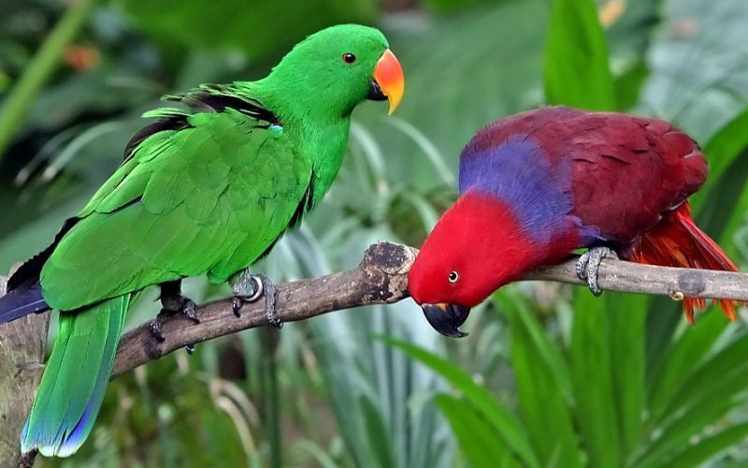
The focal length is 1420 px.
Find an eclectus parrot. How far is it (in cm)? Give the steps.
Location: (562, 208)
Endpoints: (422, 247), (705, 168)
Size in pixels = √((705 - 422)² + (247 - 168)²) = 294 px
Actual size ≈ 19.0 cm
Distance = focal length · actual size / size in pixels = 1420 · 19.0 / 294 = 91.8 cm
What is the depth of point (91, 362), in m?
0.826
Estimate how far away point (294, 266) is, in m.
1.067
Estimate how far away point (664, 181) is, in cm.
93.9
